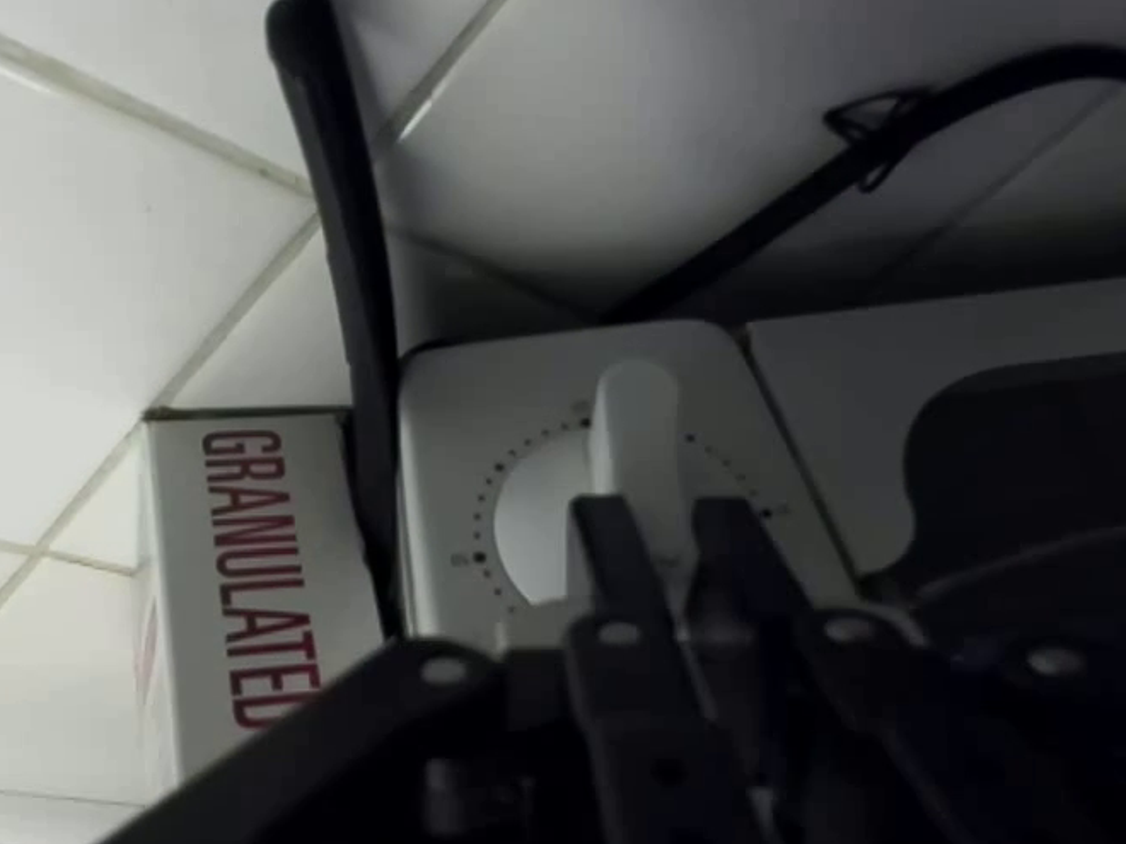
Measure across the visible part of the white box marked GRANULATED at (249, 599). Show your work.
Physical size ≈ 3.9 cm
Endpoints: (149, 606), (372, 592)
Size in the image = √((372 - 149)² + (606 - 592)²) = 223 px
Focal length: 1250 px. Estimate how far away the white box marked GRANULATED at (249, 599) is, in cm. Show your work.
Depth = focal length × physical size / size in the image = 1250 × 3.9 / 223 = 21.9 cm
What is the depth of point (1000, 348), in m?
0.230
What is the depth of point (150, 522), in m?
0.230
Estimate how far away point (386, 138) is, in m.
0.206
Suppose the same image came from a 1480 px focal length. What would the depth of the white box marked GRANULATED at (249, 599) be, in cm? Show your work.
Depth = focal length × physical size / size in the image = 1480 × 3.9 / 223 = 25.9 cm
